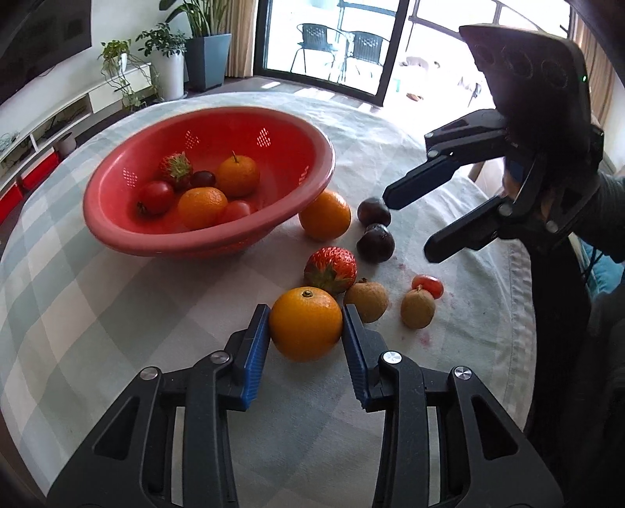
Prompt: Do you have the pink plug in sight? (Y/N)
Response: N

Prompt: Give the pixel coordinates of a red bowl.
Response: (149,238)

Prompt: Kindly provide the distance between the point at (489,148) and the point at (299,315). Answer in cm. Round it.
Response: roughly 17 centimetres

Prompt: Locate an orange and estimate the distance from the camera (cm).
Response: (306,323), 10 centimetres

